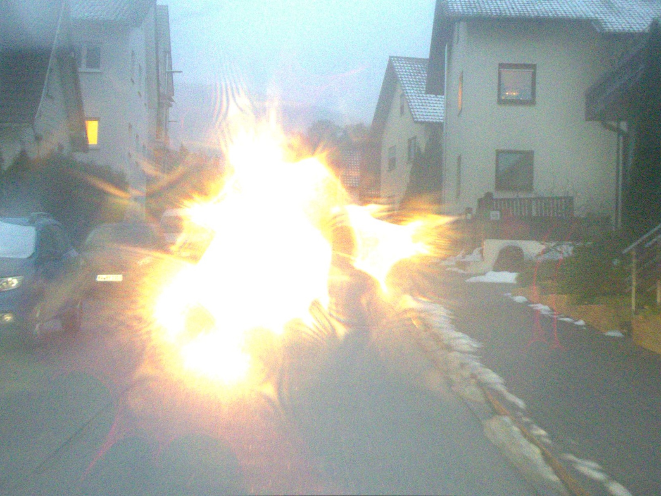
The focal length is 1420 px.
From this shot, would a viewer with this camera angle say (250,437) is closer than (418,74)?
Yes

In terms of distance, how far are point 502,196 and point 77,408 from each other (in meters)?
26.3

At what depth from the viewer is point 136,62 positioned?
54.4 meters

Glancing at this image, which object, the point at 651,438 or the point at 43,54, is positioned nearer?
the point at 651,438

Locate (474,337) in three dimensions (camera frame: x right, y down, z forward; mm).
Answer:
(1758, 1085, 17342)

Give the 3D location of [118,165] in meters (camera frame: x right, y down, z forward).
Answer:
(-6.62, -2.55, 44.24)

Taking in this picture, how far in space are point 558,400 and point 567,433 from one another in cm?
175

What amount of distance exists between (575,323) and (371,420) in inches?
381

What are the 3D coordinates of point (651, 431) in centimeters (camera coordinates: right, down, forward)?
(225, 128, 995)

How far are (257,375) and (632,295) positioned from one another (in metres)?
7.45

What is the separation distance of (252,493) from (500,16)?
38.3 m

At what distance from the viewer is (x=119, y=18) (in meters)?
54.4

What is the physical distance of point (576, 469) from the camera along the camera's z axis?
27.7 feet

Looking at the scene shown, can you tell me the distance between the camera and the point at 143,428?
1037 cm

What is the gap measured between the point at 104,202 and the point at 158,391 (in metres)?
30.6

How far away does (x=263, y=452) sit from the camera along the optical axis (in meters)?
9.44

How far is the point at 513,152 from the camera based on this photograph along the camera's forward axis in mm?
45490

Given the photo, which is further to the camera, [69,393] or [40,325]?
[40,325]

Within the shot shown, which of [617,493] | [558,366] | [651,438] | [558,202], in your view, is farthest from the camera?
[558,202]

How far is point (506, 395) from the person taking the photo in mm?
12172

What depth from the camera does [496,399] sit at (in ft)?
39.5

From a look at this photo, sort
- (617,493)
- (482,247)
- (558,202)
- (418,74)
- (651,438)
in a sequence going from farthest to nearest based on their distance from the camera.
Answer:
(418,74) > (558,202) > (482,247) > (651,438) > (617,493)

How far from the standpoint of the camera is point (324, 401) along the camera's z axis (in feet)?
40.0
